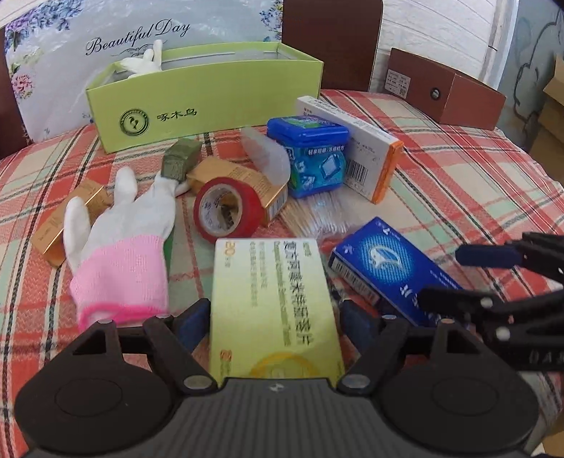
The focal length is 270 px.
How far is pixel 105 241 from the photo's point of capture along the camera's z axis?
154 mm

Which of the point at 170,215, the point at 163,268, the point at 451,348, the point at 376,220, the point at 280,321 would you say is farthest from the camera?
the point at 376,220

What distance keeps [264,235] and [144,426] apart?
16.7cm

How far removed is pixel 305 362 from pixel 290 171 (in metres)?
0.142

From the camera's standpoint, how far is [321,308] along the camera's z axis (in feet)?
0.439

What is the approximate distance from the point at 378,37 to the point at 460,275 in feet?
1.613

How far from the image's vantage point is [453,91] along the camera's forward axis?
370 millimetres

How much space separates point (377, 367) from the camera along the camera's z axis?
0.062 meters

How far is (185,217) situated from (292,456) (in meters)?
0.196

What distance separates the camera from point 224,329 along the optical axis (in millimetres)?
121

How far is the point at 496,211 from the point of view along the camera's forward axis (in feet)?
0.877

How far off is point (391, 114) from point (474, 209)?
0.230m

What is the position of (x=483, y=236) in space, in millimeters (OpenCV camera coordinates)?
(221, 6, 232)

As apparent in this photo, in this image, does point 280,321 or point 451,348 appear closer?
point 451,348

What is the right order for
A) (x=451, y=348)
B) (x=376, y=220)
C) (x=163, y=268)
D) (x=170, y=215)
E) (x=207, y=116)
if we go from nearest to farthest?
(x=451, y=348) → (x=163, y=268) → (x=170, y=215) → (x=376, y=220) → (x=207, y=116)

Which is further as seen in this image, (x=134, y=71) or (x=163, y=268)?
(x=134, y=71)

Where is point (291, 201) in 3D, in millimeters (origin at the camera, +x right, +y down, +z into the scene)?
(8, -23, 220)

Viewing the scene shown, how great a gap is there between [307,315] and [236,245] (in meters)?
0.061

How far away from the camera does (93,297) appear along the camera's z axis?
123 mm

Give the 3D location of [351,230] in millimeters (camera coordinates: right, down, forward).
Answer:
(56, 1, 211)

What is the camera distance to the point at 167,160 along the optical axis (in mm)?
205

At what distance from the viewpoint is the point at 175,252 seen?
183mm

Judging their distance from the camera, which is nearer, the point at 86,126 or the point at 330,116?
the point at 330,116
